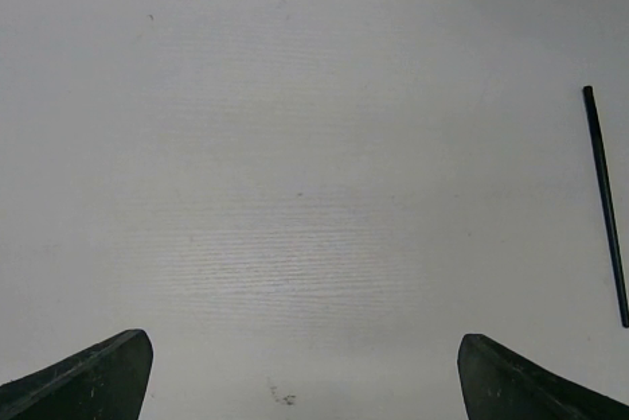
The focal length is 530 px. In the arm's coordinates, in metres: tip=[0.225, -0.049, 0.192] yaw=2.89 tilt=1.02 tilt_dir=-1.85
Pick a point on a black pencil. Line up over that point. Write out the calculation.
Black pencil: at (605, 206)
Where the gripper would land: (302, 348)
Offset right in the picture ≈ 0.197 m
Offset up in the picture ≈ 0.093 m
Picture right, in the arm's axes = (cos(yaw), sin(yaw)) = (cos(2.89), sin(2.89)) = (-0.969, 0.249)
Picture up, in the arm's axes = (-sin(yaw), cos(yaw)) = (-0.249, -0.969)
Move = offset right · picture right + offset up · picture up = 0.197 · (-0.969, 0.249) + 0.093 · (-0.249, -0.969) = (-0.214, -0.041) m
Target = tip + move = (0.225, -0.049) + (-0.214, -0.041) = (0.011, -0.090) m
Length of the move = √((-0.214)² + (-0.041)²) = 0.218 m
Lined up before moving (within 0.02 m)? 0.218 ≥ 0.02, so no
